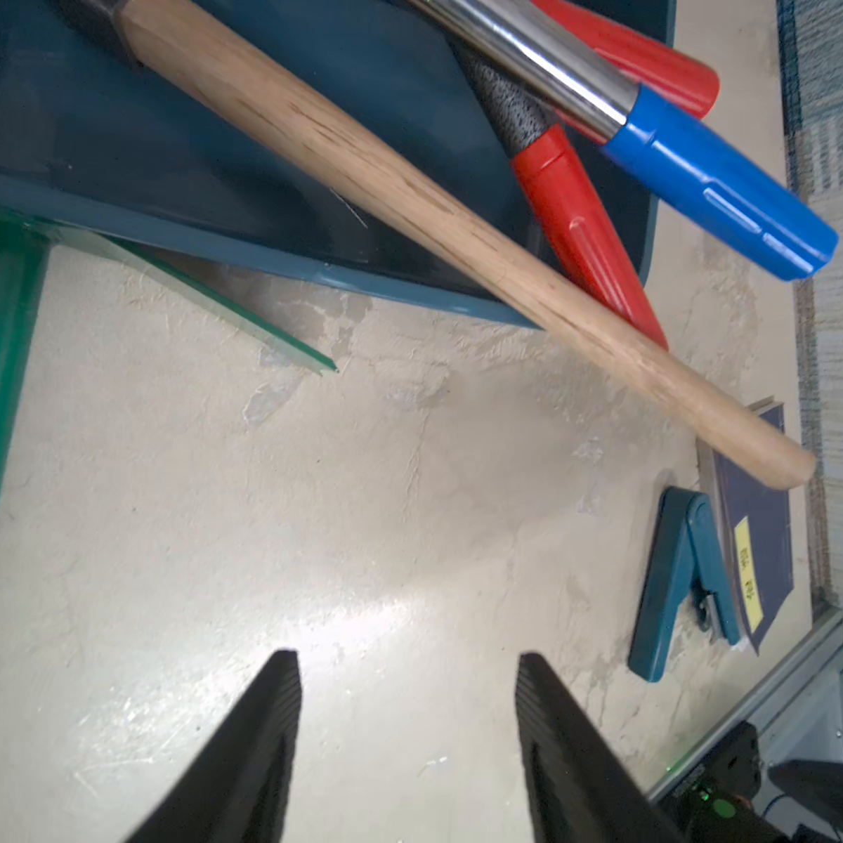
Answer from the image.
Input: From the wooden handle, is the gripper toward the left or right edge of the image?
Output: right
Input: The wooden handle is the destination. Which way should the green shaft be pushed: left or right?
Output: right
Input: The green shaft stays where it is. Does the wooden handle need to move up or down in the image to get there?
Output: down
